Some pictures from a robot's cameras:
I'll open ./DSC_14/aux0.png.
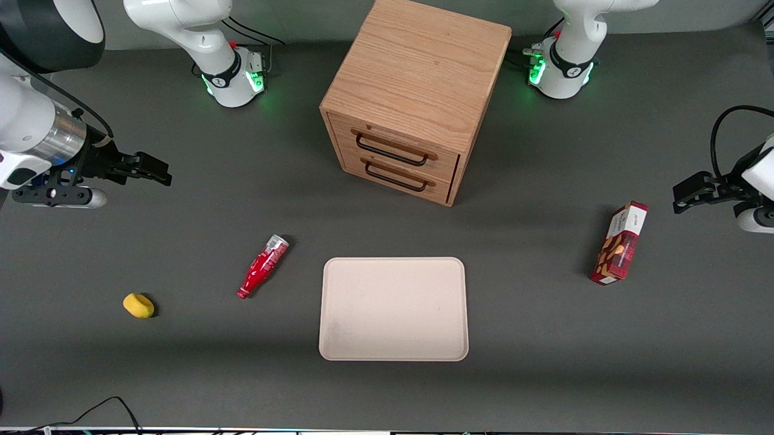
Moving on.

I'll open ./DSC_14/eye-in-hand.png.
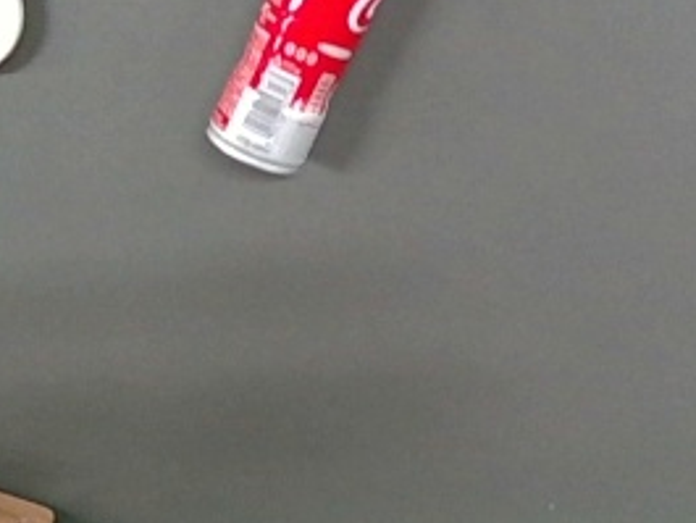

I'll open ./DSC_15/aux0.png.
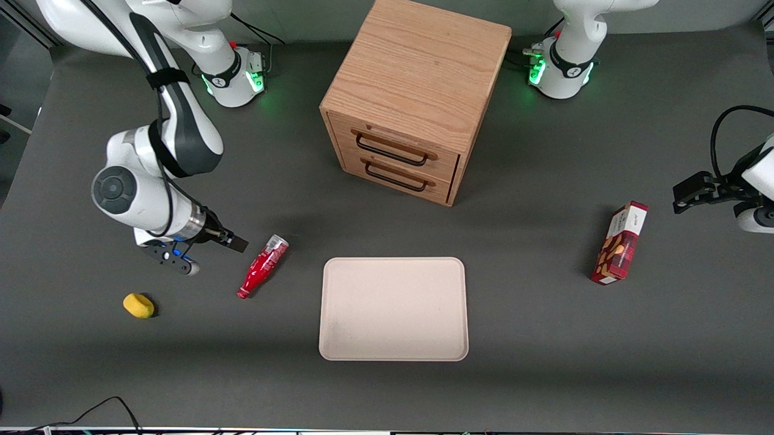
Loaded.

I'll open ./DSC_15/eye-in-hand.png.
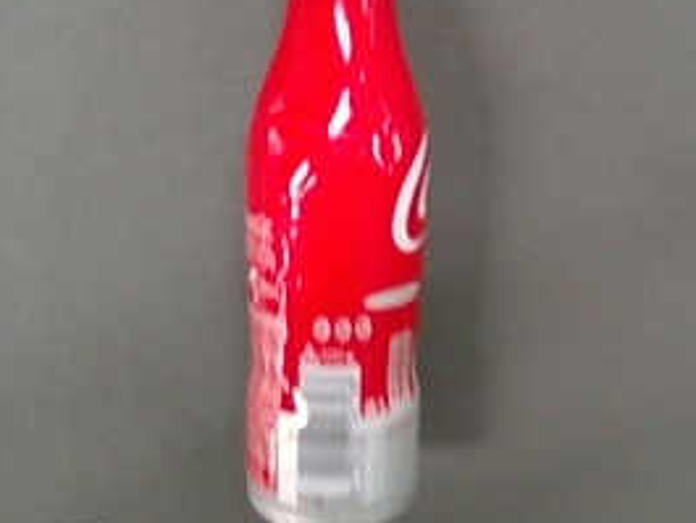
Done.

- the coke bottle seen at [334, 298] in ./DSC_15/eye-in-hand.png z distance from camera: 27.9 centimeters
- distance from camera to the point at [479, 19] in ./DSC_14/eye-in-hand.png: 51.9 centimeters
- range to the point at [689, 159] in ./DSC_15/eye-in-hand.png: 30.4 centimeters
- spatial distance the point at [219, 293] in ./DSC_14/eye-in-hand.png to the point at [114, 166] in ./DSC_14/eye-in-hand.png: 9.1 centimeters
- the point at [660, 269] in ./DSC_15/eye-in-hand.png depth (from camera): 31.5 centimeters
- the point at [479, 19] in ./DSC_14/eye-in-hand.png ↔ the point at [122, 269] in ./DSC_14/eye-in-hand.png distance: 24.6 centimeters
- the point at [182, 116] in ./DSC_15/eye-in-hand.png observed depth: 32.0 centimeters
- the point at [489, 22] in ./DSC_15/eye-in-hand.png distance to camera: 30.0 centimeters
